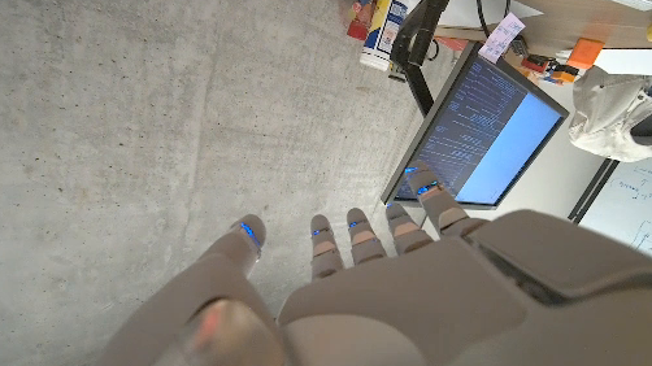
In this image, the depth of the spot at pixel (72, 287) is roughly 86.4 centimeters.
Of the spot at pixel (230, 171) and the spot at pixel (399, 42), the one sitting further away is the spot at pixel (230, 171).
The spot at pixel (405, 133) has a depth from the camera of 168.1 centimeters.
In camera coordinates, the spot at pixel (363, 30) has a depth of 108.8 centimeters.
